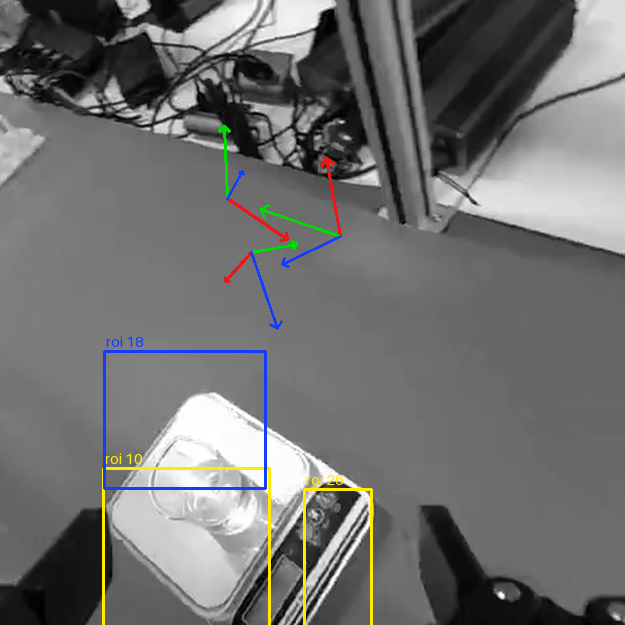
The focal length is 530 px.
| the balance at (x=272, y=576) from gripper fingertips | 27.8 centimetres. |
